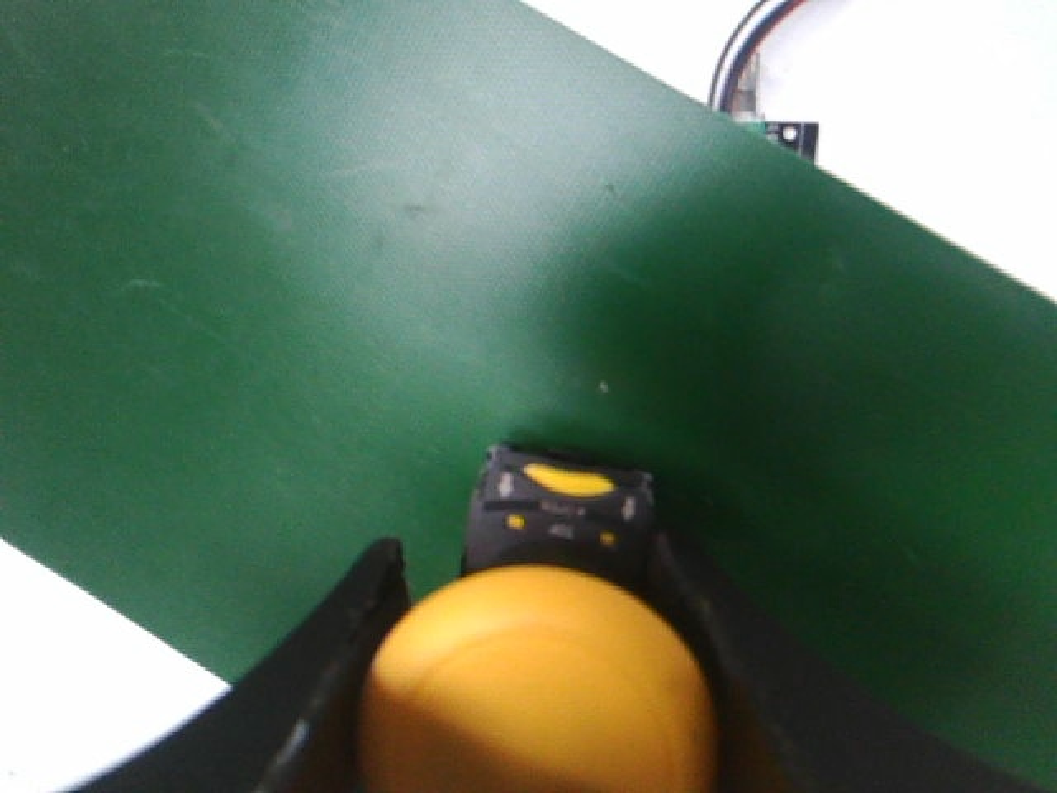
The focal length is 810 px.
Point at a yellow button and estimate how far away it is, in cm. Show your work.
Pixel: (567, 483)
Endpoints: (526, 474), (614, 490)
Size in the image = sqrt((614 - 526)^2 + (490 - 474)^2) = 89 px
True size: about 1.2 cm
Depth = focal length * true size / size in the image = 810 * 1.2 / 89 = 10.9 cm
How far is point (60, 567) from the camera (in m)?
0.18
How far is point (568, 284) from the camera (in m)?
0.15
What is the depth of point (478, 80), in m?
0.15
